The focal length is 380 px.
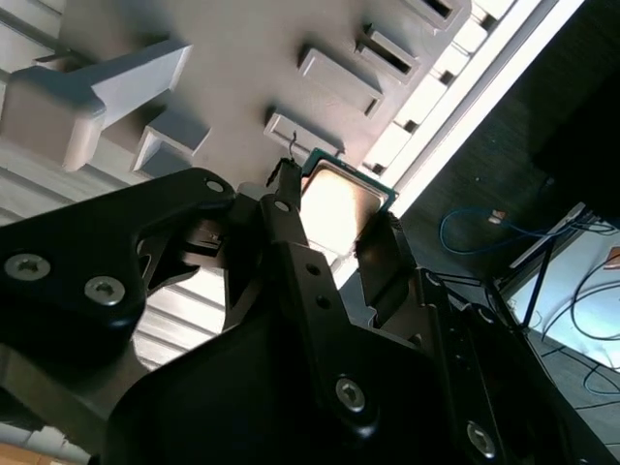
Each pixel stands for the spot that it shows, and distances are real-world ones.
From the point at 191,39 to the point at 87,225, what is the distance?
0.697 ft

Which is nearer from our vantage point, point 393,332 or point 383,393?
point 383,393

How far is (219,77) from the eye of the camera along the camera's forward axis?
25.8cm

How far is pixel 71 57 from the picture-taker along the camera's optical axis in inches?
9.53

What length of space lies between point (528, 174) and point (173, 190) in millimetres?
1353

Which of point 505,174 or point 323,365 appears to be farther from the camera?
point 505,174

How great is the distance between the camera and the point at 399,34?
243mm

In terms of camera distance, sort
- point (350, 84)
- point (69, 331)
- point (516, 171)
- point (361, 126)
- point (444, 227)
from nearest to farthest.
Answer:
point (69, 331)
point (350, 84)
point (361, 126)
point (516, 171)
point (444, 227)

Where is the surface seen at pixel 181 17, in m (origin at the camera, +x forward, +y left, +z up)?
(0.240, 0.080, 0.134)

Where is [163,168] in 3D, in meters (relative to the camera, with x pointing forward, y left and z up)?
(0.272, 0.104, 0.044)

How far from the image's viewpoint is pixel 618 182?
0.906m

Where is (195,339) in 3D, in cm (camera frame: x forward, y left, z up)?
(40.6, 12.1, -11.6)

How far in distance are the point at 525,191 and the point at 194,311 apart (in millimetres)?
1218

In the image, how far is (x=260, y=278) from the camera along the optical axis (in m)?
0.095

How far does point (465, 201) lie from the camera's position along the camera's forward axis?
1.281 m

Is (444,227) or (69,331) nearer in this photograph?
(69,331)

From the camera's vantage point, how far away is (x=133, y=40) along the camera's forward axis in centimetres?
24.7

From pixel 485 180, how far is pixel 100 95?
126.9 cm

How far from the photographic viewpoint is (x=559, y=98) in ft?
3.568

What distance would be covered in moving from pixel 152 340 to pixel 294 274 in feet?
1.247

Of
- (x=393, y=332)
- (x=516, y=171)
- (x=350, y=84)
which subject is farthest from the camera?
(x=516, y=171)

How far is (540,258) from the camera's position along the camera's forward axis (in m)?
1.177
